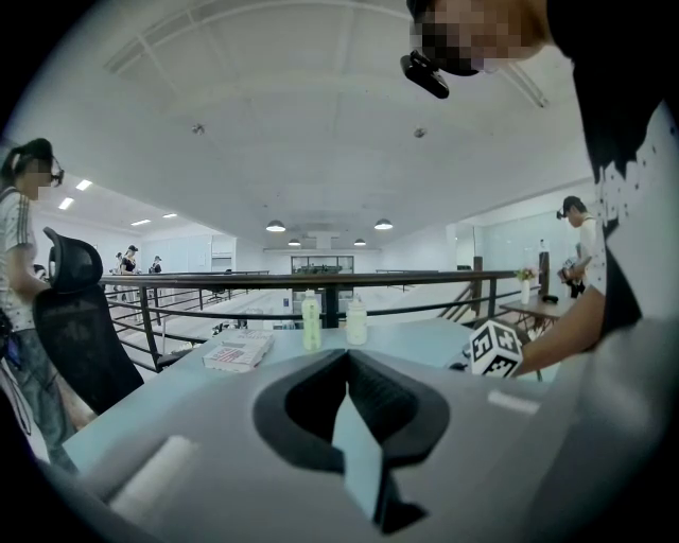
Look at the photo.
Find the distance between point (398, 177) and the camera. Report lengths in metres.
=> Around 4.081 metres.
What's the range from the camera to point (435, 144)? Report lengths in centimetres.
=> Around 265.2 centimetres.
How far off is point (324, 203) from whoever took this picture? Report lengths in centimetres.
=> Around 555.4 centimetres.
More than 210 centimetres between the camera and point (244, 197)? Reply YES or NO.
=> YES.
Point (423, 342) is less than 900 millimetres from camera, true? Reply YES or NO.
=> YES.
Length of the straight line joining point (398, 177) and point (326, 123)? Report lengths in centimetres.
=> Around 258.3 centimetres.
